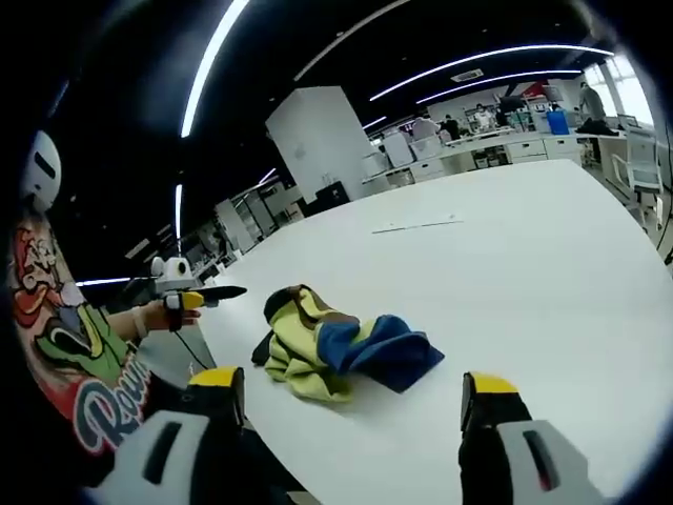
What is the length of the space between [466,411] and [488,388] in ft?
0.05

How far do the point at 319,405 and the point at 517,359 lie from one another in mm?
219

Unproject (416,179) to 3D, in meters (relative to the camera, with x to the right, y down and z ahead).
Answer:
(0.733, -0.975, 2.215)

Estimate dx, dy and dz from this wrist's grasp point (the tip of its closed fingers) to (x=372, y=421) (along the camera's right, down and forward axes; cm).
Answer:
(1.1, 9.3, 4.9)

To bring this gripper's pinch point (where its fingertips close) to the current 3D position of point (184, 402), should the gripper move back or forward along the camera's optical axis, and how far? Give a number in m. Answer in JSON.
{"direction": "back", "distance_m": 0.070}

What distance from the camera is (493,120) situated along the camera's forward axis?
3518 mm

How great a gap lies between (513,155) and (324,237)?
6.434 ft

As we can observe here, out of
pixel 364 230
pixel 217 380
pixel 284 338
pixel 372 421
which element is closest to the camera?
pixel 217 380

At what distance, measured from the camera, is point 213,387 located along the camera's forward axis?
7.4 cm

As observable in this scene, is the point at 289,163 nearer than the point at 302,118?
No

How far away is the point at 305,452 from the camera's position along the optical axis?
165mm

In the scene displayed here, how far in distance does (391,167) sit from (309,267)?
2250 mm

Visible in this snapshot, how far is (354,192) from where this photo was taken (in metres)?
2.96

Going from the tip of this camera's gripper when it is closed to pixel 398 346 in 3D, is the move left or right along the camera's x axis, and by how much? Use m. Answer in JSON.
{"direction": "right", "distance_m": 0.035}

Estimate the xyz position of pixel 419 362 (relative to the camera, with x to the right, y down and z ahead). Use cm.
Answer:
(7.2, 9.8, 20.8)

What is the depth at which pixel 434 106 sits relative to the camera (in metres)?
4.56

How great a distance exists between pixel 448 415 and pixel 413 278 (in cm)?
24.5

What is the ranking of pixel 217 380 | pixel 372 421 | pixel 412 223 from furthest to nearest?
pixel 412 223, pixel 372 421, pixel 217 380

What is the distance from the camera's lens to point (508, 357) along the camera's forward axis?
0.16m

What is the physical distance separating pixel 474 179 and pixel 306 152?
2.71 m

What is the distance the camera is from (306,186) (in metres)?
3.15

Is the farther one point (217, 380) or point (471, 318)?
point (471, 318)

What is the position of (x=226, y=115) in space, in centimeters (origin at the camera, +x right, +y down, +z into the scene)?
(-177.9, -220.9, 225.4)

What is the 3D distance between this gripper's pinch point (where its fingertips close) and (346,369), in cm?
7.5

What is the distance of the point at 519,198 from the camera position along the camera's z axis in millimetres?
423

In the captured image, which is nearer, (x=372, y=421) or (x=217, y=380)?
(x=217, y=380)

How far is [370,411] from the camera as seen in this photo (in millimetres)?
188
